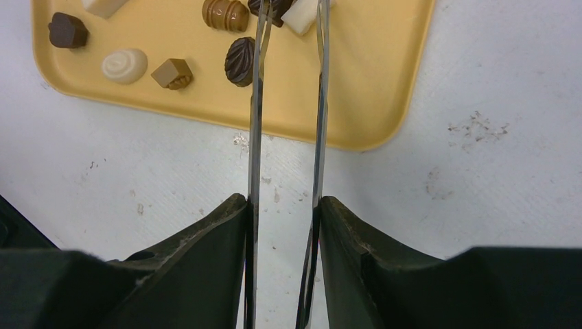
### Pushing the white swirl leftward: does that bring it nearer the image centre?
No.

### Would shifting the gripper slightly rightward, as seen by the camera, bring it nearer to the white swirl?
No.

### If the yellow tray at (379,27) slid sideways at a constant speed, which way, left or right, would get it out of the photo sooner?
Right.

